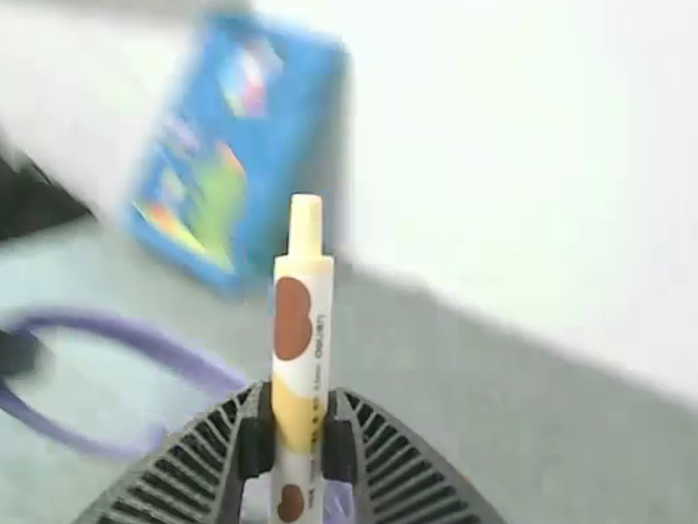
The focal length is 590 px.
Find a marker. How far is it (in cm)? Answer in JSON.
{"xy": [302, 271], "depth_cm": 11.3}
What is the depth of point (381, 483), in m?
0.098
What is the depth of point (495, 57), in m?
0.490
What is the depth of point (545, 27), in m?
0.458
